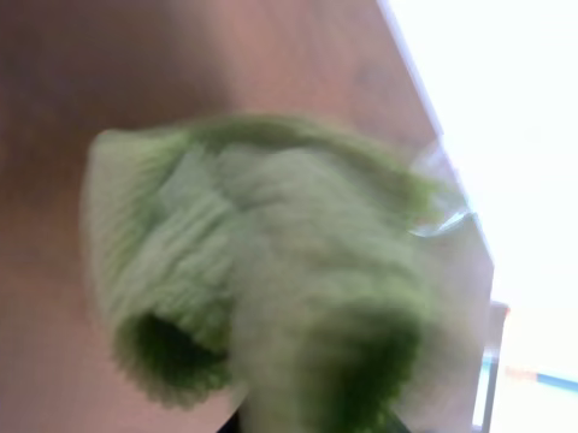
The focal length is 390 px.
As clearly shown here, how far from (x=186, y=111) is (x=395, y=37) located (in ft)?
0.953

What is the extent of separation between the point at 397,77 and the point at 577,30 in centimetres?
19.6

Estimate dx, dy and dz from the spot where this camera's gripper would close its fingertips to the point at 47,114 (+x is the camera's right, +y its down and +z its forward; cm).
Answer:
(-9.8, -7.3, 6.1)

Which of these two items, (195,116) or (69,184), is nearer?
(69,184)

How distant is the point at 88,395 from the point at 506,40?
1.624ft

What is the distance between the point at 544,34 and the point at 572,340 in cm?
105.2

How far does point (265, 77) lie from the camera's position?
9.93 inches

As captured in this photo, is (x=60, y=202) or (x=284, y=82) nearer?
(x=60, y=202)

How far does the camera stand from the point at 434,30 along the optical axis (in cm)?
42.9

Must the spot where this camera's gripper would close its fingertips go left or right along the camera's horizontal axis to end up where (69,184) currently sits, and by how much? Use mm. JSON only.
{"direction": "left", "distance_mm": 94}

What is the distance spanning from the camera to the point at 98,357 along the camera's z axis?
17.8 centimetres

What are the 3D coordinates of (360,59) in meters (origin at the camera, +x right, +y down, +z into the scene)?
(0.065, -0.141, 0.348)

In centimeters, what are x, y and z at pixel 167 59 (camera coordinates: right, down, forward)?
(-5.9, -7.8, 19.6)

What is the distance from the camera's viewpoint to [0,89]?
144 millimetres

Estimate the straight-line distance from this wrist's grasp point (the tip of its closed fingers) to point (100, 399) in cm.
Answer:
13.3

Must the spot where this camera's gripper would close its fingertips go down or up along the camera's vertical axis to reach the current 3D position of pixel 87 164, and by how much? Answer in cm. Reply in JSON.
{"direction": "up", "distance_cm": 5.6}

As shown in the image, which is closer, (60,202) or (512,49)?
(60,202)

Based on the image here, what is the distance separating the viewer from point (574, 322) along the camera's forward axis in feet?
3.298

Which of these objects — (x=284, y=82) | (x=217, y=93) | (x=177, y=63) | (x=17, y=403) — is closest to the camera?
(x=17, y=403)

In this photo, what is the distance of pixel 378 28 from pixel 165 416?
0.364m

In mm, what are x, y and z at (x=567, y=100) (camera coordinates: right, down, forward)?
(354, -148, 472)

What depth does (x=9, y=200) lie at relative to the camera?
148 mm

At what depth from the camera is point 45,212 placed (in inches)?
6.21

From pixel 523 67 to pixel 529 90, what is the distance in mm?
41

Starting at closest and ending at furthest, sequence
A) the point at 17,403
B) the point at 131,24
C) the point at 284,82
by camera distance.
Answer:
the point at 17,403
the point at 131,24
the point at 284,82

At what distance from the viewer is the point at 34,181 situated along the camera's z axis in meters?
0.154

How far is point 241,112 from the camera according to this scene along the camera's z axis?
238 mm
